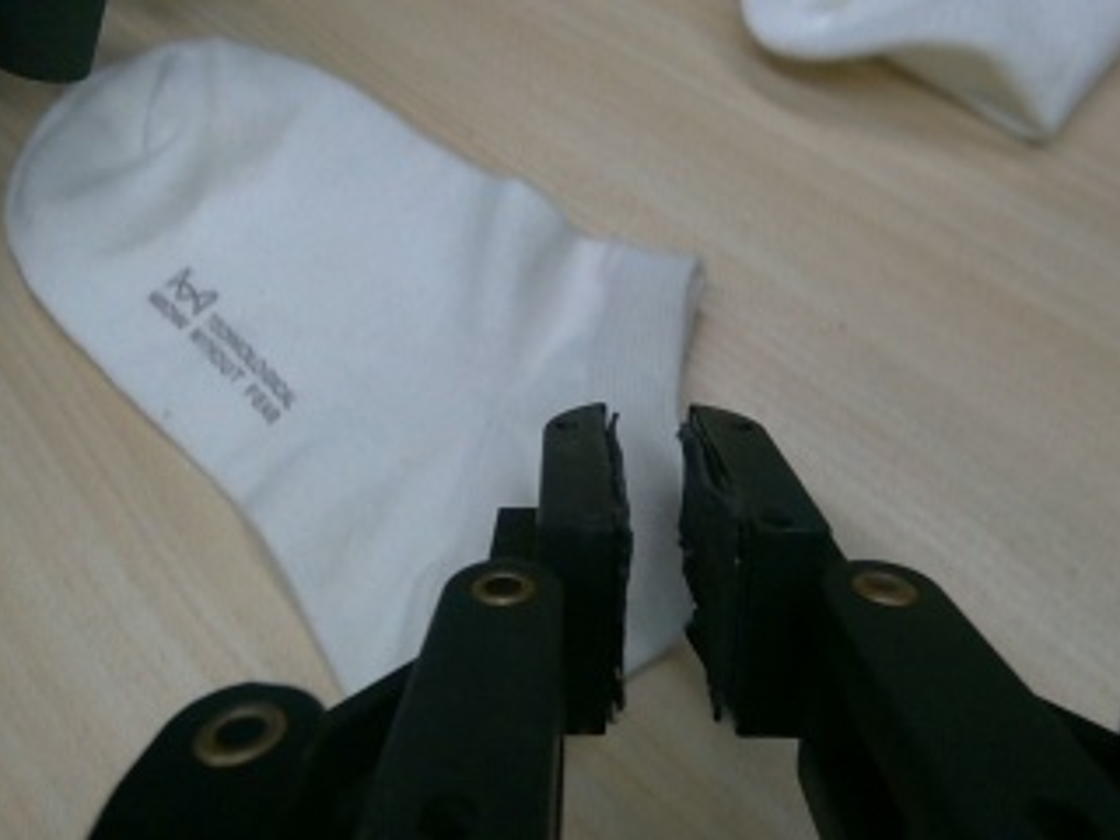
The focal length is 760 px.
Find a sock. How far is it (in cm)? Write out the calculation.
Position in the image: (337, 299)
Edge pixels: (270, 551), (467, 164)
Size in the image = sqrt((467 - 270)^2 + (551 - 164)^2) = 434 px
Actual size ≈ 8.8 cm
Depth = focal length * actual size / size in the image = 760 * 8.8 / 434 = 15.4 cm
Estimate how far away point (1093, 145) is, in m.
0.15
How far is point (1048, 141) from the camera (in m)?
0.15
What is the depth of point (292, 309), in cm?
15.1
